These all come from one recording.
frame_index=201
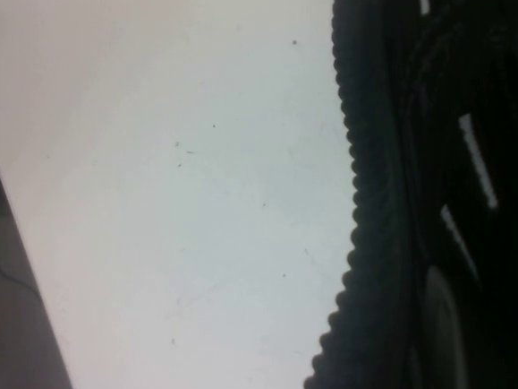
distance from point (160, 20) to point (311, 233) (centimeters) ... 20.8
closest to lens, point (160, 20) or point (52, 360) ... point (52, 360)
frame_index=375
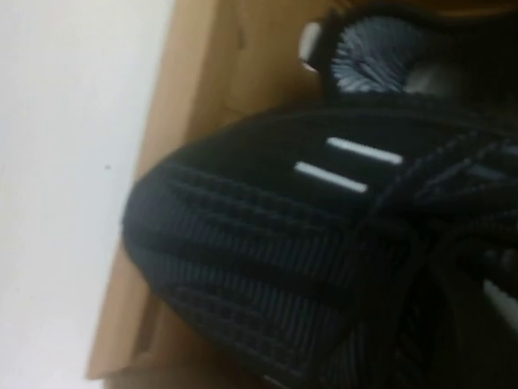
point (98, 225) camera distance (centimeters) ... 46.5
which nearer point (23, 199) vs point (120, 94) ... point (120, 94)
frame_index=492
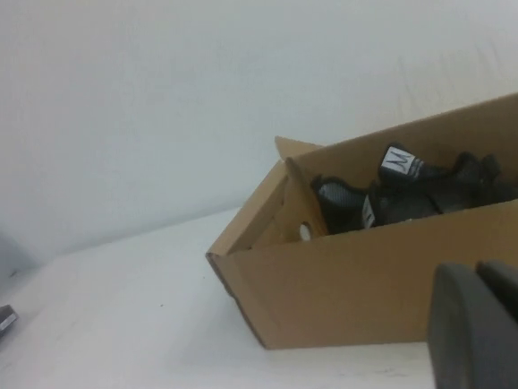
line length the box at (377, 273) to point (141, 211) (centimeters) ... 70.6
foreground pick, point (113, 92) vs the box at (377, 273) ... box at (377, 273)
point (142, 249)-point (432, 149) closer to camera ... point (432, 149)
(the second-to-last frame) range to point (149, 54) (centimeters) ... 46.3
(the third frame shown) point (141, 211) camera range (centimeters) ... 106.9
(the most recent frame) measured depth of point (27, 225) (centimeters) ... 121.9
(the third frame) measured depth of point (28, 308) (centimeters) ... 104.2
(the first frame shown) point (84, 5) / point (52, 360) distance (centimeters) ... 26.8
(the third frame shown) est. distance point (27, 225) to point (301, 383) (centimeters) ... 91.1
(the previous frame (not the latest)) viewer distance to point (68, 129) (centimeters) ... 52.2
